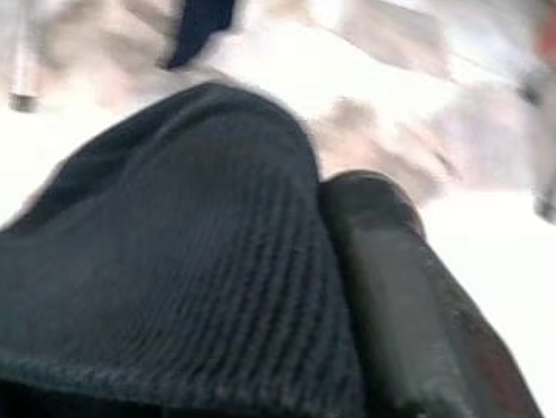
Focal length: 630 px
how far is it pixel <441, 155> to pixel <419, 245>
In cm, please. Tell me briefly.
Straight-line distance, pixel <441, 155> to pixel <419, 245>: 129.9 centimetres.

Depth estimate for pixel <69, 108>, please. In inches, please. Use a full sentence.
Measured from the camera, pixel <69, 108> is 49.1 inches away.

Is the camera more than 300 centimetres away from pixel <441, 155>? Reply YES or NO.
NO

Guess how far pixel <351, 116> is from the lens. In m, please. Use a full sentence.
From the lens, pixel <351, 116> is about 1.360 metres away.

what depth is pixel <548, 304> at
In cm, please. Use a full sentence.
Relative to the camera, pixel <548, 304> sits at a depth of 114.7 centimetres.

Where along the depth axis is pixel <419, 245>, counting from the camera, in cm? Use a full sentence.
In this image, the depth of pixel <419, 245> is roughly 7.5 centimetres.

